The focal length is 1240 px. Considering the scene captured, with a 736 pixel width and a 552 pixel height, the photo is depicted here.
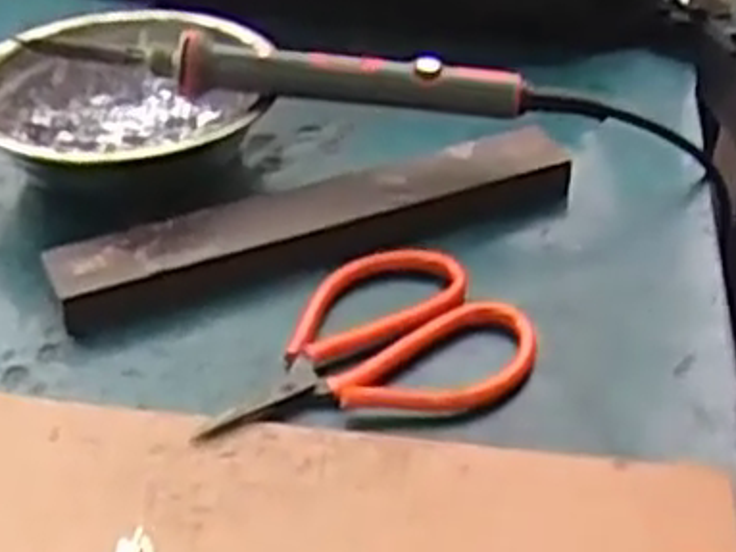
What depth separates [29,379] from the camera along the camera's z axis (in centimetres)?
42.8

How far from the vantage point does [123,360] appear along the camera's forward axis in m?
0.438

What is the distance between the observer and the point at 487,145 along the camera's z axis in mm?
511

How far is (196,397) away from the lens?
420 millimetres

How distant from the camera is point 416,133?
0.528 metres

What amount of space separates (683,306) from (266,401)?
15.8 centimetres

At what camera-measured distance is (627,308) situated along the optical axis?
45.8cm

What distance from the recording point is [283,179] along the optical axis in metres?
0.535

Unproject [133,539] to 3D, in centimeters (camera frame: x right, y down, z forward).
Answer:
(-6.6, 7.3, 36.6)

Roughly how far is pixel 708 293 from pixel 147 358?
20.5 centimetres

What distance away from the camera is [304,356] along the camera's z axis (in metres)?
0.428

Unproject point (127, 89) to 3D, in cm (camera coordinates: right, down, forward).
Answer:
(-10.7, -8.4, 55.7)

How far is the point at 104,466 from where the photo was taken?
392 millimetres

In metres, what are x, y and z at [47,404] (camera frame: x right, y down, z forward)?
(-0.103, 0.040, 0.416)
